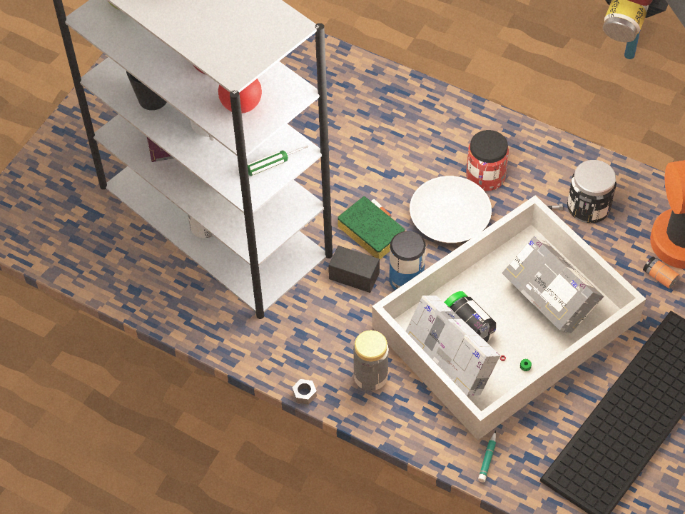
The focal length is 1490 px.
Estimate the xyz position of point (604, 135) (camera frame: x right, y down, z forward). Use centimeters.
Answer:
(67.7, -31.3, 385.4)

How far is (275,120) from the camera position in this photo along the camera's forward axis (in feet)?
7.996

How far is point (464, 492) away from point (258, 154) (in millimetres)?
690

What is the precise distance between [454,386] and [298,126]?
2.346 feet

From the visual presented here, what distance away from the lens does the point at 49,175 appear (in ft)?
9.802

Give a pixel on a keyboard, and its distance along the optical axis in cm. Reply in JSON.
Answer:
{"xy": [625, 425], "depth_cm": 263.9}

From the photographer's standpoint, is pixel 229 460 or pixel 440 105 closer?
pixel 440 105

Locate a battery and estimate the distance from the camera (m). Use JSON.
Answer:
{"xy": [661, 272], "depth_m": 2.801}

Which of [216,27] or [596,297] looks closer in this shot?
[216,27]

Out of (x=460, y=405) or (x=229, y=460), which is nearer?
(x=460, y=405)

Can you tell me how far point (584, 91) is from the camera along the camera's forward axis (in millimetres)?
3938

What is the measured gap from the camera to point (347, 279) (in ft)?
9.233

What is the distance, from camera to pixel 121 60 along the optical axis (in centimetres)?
251.4

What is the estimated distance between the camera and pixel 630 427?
263.6 centimetres

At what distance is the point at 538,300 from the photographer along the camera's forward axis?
2.737 meters

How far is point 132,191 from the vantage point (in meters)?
2.956

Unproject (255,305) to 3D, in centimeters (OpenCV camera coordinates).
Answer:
(-16.1, 8.9, 275.7)

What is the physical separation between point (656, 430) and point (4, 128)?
79.51 inches

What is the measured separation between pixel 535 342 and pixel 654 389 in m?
0.232
